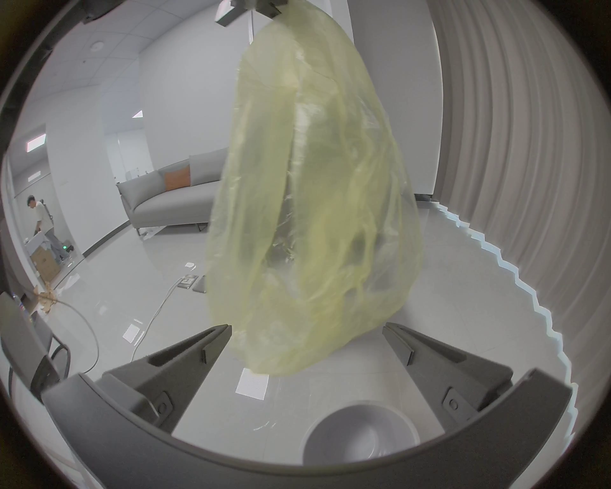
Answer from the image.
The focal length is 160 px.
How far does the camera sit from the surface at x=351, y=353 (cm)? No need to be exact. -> ~53 cm.
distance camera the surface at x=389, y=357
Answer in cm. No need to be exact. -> ~50 cm.
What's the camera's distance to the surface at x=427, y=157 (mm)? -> ~1511 mm.
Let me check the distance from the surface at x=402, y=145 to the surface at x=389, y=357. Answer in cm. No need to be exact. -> ~197 cm.
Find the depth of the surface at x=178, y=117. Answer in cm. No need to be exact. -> ~150 cm.
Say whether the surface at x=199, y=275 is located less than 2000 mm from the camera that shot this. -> Yes.
